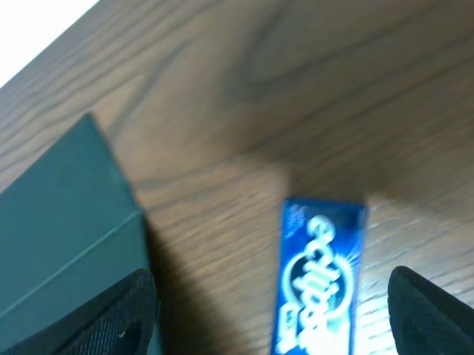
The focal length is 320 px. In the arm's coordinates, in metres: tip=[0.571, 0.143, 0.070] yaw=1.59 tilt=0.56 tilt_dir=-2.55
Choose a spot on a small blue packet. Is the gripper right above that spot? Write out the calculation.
Small blue packet: pixel (319, 276)
Spot straight below the gripper: (305, 256)
Gap right in the picture: about 0.006 m
Gap up in the picture: about -0.009 m
Picture right, in the arm's axes = (cos(yaw), sin(yaw)) = (cos(1.59), sin(1.59)) = (-0.019, 1.000)
Picture up, in the arm's axes = (-sin(yaw), cos(yaw)) = (-1.000, -0.019)
Move = gap right * picture right + gap up * picture up = 0.006 * (-0.019, 1.000) + (-0.009) * (-1.000, -0.019) = (0.009, 0.006) m
Goal = tip + move = (0.571, 0.143) + (0.009, 0.006) = (0.580, 0.149) m
Length of the move = sqrt(0.009^2 + 0.006^2) = 0.011 m
Lined up (within 0.02 m)? 0.011 < 0.02, so yes
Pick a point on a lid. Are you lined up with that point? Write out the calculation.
Lid: pixel (43, 246)
Spot straight below the gripper: (305, 256)
Gap right in the picture: about -0.194 m
Gap up in the picture: about -0.012 m (as if seen from straight overhead; perspective puts the point's pixel above the landing spot)
Picture right, in the arm's axes = (cos(yaw), sin(yaw)) = (cos(1.59), sin(1.59)) = (-0.019, 1.000)
Picture up, in the arm's axes = (-sin(yaw), cos(yaw)) = (-1.000, -0.019)
Move = gap right * picture right + gap up * picture up = -0.194 * (-0.019, 1.000) + (-0.012) * (-1.000, -0.019) = (0.016, -0.194) m
Goal = tip + move = (0.571, 0.143) + (0.016, -0.194) = (0.587, -0.051) m
Length of the move = sqrt(0.016^2 + (-0.194)^2) = 0.195 m
Lined up (within 0.02 m)? 0.195 >= 0.02, so no
